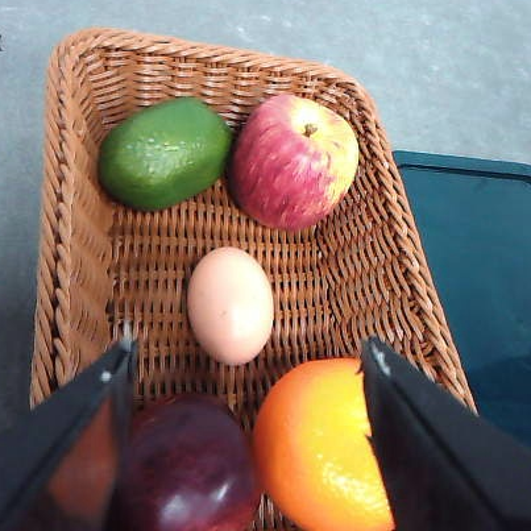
[request] If the photo were rotated 90 degrees clockwise, which would be further left: the egg located at x=231, y=297 or the apple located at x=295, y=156?
[reply] The egg
[request] If the aim is to nudge the green fruit located at x=166, y=154 so it ends up nearer the apple, should the gripper contact the green fruit located at x=166, y=154 on its right or left side from the camera's perspective?
[reply] Left
[request] To push the green fruit located at x=166, y=154 off the nearer of the photo's left and right edges, which side of it do I poke, left or right?
[reply] Right
